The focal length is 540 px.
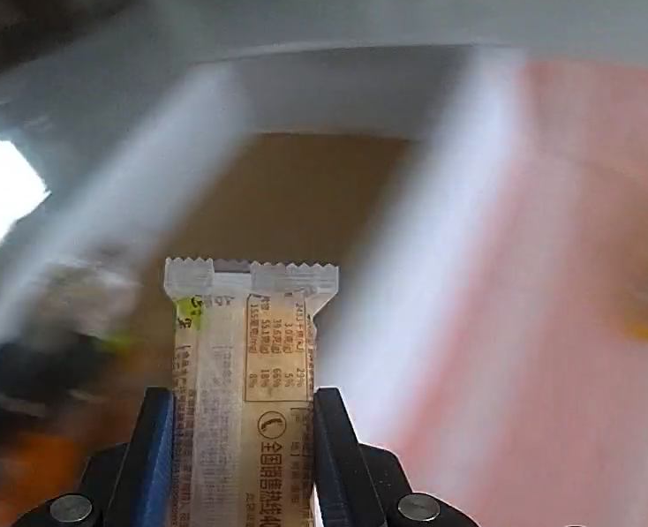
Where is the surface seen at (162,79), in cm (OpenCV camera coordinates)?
(-68.5, -81.2, 221.4)

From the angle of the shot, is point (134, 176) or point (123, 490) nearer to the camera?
point (123, 490)

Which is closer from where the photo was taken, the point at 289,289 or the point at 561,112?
the point at 289,289

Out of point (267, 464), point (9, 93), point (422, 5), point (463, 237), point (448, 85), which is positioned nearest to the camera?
point (267, 464)

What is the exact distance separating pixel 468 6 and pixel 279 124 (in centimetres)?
150.4

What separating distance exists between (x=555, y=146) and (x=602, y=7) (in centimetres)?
145.8

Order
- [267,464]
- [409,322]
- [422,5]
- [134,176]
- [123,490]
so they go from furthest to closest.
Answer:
[422,5] → [134,176] → [409,322] → [267,464] → [123,490]

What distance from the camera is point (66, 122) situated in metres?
2.346

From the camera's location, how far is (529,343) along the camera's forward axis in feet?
1.017

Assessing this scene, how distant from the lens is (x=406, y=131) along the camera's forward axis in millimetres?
434

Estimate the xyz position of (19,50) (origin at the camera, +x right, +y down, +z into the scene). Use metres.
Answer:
(-2.338, -1.710, 3.579)

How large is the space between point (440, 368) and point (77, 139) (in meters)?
2.248

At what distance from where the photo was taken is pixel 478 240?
349mm

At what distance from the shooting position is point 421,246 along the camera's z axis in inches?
10.49

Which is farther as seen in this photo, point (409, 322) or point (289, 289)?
point (409, 322)

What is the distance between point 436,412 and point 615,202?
0.649 ft

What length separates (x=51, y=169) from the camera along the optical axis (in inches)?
81.07

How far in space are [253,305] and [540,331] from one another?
9.37 inches

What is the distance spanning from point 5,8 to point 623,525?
4578 millimetres

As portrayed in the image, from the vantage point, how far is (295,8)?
2.187 m

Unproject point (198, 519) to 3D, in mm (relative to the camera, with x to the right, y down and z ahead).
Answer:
(-25, 55, 106)

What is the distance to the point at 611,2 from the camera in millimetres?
1453

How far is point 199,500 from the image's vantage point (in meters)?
0.107
